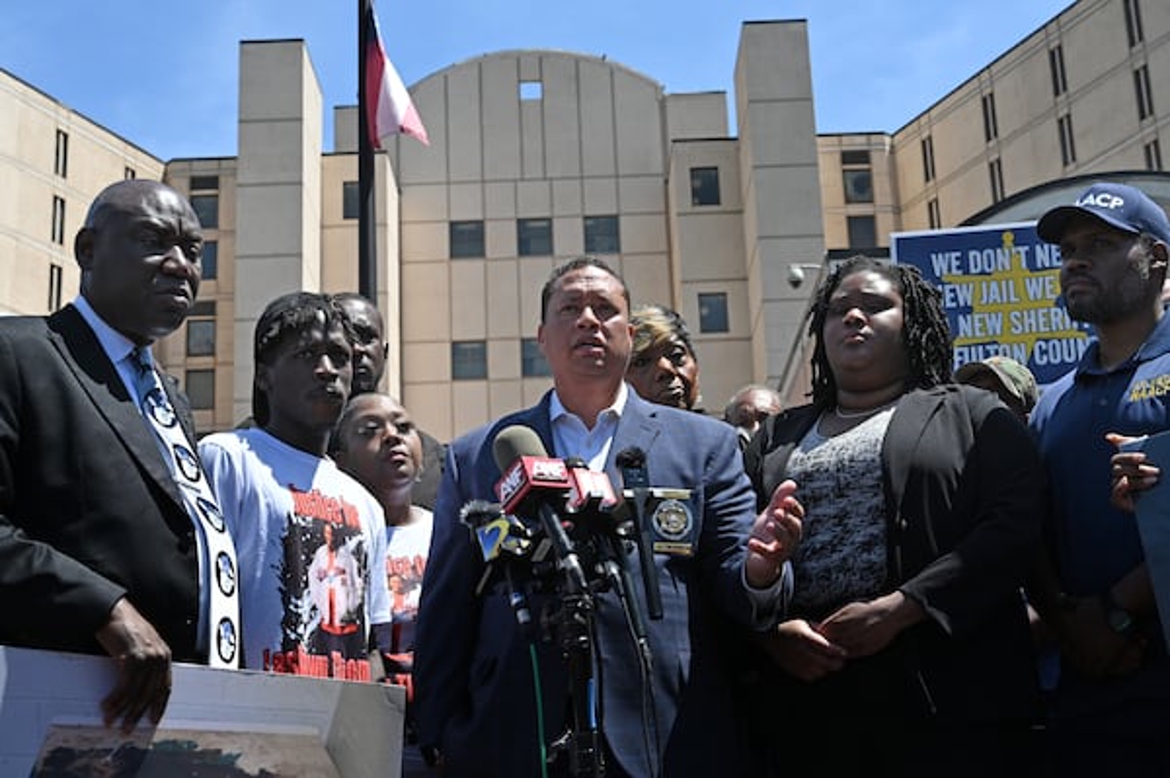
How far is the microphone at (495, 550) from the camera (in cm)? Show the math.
Edge pixels: (494, 503), (522, 624)
Physical span parallel to the image plane: about 29.1 cm
Span in the image = sqrt((522 - 494)^2 + (624 - 503)^2) = 124 px
Focal length: about 1180 px
Depth = focal length * physical span / span in the image = 1180 * 29.1 / 124 = 276.9 cm
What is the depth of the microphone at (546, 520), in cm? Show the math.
Edge pixels: (529, 427), (525, 594)
Physical span parallel to the image plane: about 37.8 cm
Span in the image = sqrt((529 - 525)^2 + (594 - 427)^2) = 167 px
Depth = focal length * physical span / span in the image = 1180 * 37.8 / 167 = 267.1 cm
